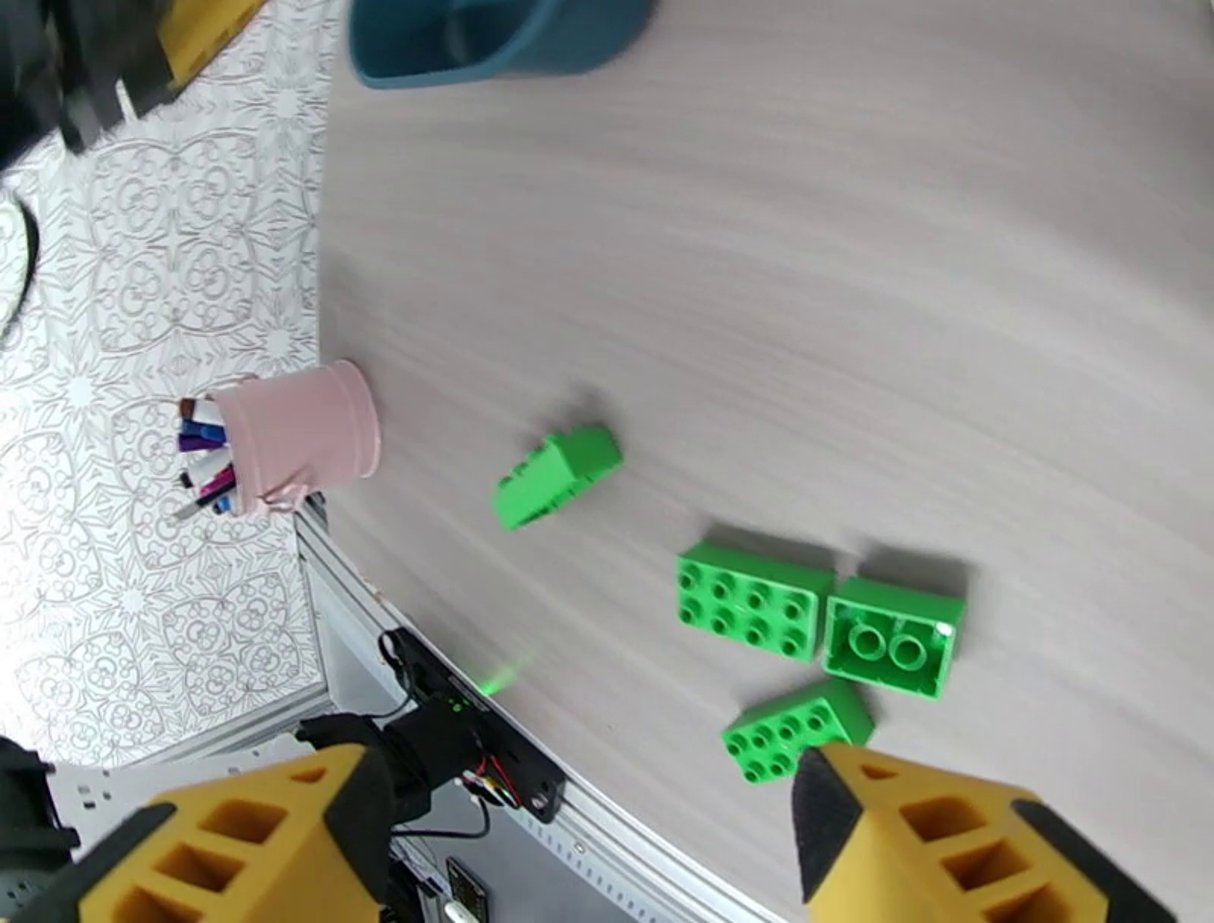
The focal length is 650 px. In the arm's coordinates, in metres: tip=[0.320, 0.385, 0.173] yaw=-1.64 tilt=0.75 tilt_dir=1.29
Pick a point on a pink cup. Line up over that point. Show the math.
Pink cup: at (305, 427)
Where the gripper would land: (918, 497)
Gap right in the picture ≈ -0.360 m
Gap up in the picture ≈ -0.026 m (measured parallel to the ground, though from here the point appears above the landing spot)
Picture right, in the arm's axes = (cos(yaw), sin(yaw)) = (cos(-1.64), sin(-1.64)) = (-0.069, -0.998)
Picture up, in the arm's axes = (-sin(yaw), cos(yaw)) = (0.998, -0.069)
Move = gap right · picture right + gap up · picture up = -0.360 · (-0.069, -0.998) + (-0.026) · (0.998, -0.069) = (-0.001, 0.361) m
Target = tip + move = (0.320, 0.385) + (-0.001, 0.361) = (0.319, 0.746) m
Length of the move = √((-0.001)² + 0.361²) = 0.361 m
Already lined up (within 0.02 m)? 0.361 ≥ 0.02, so no
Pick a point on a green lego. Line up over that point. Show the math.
Green lego: at (575, 459)
Where the gripper would land: (918, 497)
Gap right in the picture ≈ -0.139 m
Gap up in the picture ≈ -0.010 m (measured parallel to the ground, though from here the point appears above the landing spot)
Picture right, in the arm's axes = (cos(yaw), sin(yaw)) = (cos(-1.64), sin(-1.64)) = (-0.069, -0.998)
Picture up, in the arm's axes = (-sin(yaw), cos(yaw)) = (0.998, -0.069)
Move = gap right · picture right + gap up · picture up = -0.139 · (-0.069, -0.998) + (-0.010) · (0.998, -0.069) = (0.000, 0.139) m
Target = tip + move = (0.320, 0.385) + (0.000, 0.139) = (0.320, 0.524) m
Length of the move = √(0.000² + 0.139²) = 0.139 m
Already lined up (within 0.02 m)? 0.139 ≥ 0.02, so no
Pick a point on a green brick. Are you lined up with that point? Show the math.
Green brick: at (891, 636)
Where the gripper would land: (918, 497)
Gap right in the picture ≈ 0.004 m
Gap up in the picture ≈ -0.045 m
Picture right, in the arm's axes = (cos(yaw), sin(yaw)) = (cos(-1.64), sin(-1.64)) = (-0.069, -0.998)
Picture up, in the arm's axes = (-sin(yaw), cos(yaw)) = (0.998, -0.069)
Move = gap right · picture right + gap up · picture up = 0.004 · (-0.069, -0.998) + (-0.045) · (0.998, -0.069) = (-0.045, -0.001) m
Target = tip + move = (0.320, 0.385) + (-0.045, -0.001) = (0.275, 0.384) m
Length of the move = √((-0.045)² + (-0.001)²) = 0.045 m
Lined up (within 0.02 m)? 0.045 ≥ 0.02, so no
